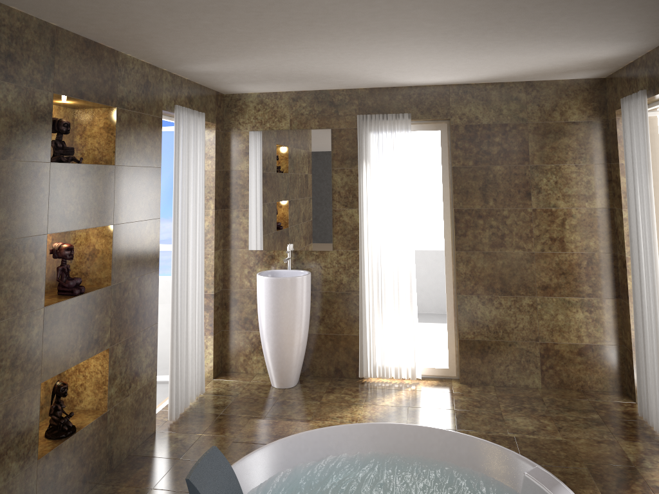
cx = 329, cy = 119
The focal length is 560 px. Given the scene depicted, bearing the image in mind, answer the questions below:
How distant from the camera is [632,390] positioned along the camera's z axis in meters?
4.21

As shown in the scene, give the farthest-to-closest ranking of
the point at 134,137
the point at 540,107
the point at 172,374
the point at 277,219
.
the point at 277,219
the point at 540,107
the point at 172,374
the point at 134,137

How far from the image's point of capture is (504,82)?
4767 millimetres

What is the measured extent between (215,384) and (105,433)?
151cm

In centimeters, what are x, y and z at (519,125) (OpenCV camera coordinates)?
(161, 6, 471)

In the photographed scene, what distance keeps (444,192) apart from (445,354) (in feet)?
5.79

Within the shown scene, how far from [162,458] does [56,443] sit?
79 cm

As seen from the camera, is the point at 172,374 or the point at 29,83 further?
the point at 172,374

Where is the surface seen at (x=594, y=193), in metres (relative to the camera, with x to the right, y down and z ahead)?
(2.16, 0.61, 4.54)

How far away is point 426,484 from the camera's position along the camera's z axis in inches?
115

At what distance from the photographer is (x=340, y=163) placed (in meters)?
4.95

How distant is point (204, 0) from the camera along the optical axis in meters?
2.54

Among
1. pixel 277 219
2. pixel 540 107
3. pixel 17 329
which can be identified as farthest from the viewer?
pixel 277 219

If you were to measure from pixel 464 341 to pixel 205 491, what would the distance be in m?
2.66

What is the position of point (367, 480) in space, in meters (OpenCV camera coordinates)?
(0.20, 1.92, 2.96)

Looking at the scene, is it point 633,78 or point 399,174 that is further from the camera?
point 399,174

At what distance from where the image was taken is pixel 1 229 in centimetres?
249

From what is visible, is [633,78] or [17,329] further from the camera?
[633,78]

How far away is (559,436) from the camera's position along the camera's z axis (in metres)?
3.62

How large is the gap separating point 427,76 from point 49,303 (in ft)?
9.93

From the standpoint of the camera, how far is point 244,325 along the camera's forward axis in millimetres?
4958

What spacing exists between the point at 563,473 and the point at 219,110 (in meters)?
3.68

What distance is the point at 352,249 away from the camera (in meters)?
4.85
